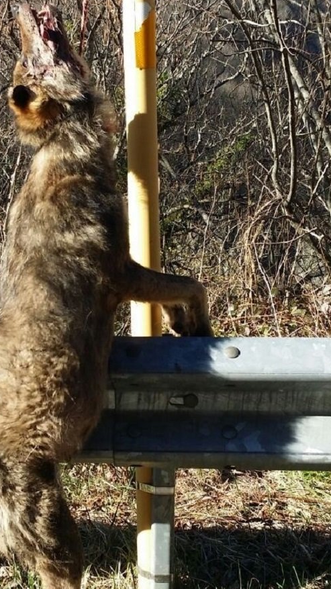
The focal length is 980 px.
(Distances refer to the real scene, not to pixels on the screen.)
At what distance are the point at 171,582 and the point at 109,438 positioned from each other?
0.62 metres

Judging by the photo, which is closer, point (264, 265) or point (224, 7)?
point (264, 265)

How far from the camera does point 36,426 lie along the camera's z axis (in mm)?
3486

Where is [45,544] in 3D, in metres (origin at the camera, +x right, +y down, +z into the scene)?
(-0.42, 0.87, 3.42)

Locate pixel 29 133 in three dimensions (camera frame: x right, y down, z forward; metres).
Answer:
(-0.57, -0.68, 4.12)

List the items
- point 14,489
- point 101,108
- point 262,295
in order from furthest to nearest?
point 262,295
point 101,108
point 14,489

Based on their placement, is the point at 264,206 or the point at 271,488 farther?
the point at 264,206

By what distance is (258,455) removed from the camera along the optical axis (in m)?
3.62

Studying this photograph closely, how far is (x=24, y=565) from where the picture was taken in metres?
3.63

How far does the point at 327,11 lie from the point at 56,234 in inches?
156

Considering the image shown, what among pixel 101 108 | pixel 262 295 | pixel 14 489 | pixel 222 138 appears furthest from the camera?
pixel 222 138

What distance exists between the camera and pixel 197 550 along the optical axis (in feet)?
13.8

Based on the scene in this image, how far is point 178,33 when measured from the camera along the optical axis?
875 cm

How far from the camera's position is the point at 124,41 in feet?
12.7

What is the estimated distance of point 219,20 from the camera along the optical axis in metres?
8.56

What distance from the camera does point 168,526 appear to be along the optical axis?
3792 mm

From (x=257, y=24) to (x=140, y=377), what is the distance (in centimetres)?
338

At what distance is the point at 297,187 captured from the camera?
7.43 metres

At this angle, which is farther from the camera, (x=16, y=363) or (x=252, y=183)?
(x=252, y=183)

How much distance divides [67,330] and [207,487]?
1561 mm

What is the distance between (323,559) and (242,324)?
1.91 meters

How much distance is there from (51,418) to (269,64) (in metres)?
5.26

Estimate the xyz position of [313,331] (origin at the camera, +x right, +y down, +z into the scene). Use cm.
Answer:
(86, 22, 584)
